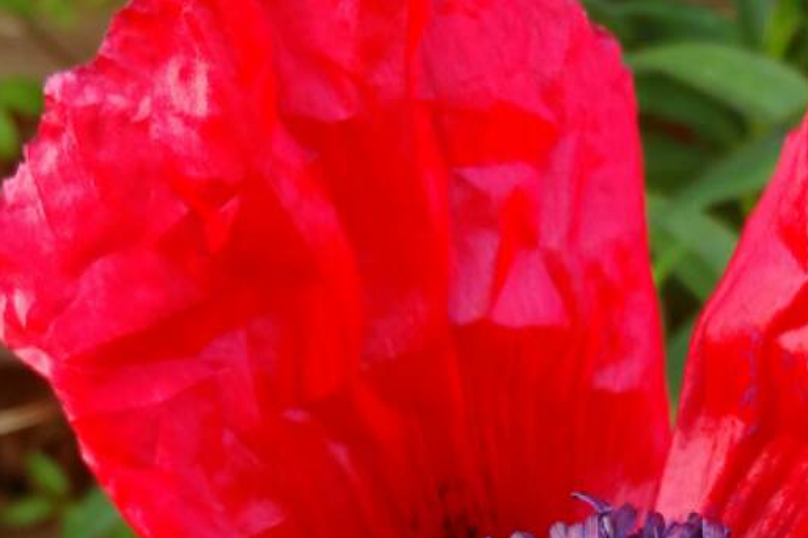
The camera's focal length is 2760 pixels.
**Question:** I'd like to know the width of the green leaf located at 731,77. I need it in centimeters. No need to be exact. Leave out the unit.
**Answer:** 1

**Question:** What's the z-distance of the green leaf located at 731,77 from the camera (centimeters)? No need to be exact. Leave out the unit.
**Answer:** 46

